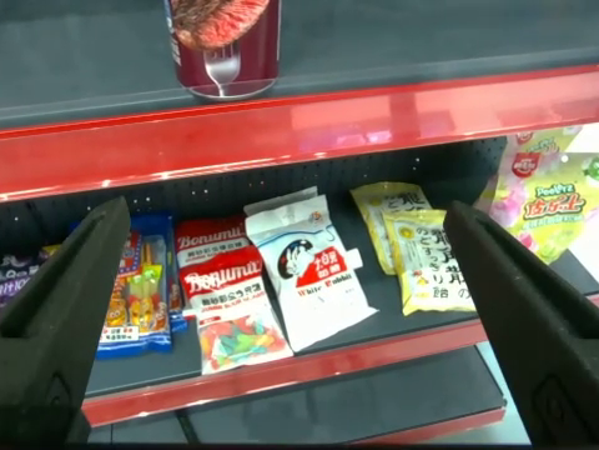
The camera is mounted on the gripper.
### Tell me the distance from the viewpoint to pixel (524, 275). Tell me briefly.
About 102 mm.

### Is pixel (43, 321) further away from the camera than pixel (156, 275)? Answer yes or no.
no

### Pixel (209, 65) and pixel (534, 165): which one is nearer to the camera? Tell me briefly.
Going with pixel (209, 65).

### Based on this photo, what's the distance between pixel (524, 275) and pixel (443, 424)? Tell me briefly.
Estimated: 990 mm.

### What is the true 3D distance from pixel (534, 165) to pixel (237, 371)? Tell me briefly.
Looks like 505 mm.

